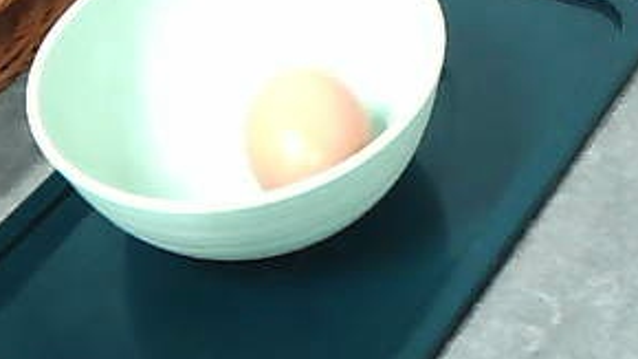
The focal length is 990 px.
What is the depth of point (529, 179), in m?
0.34
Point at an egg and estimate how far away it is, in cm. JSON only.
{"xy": [306, 122], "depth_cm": 32.9}
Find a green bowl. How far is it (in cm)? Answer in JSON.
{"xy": [146, 78], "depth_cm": 35.6}
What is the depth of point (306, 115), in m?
0.33
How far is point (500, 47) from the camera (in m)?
0.38
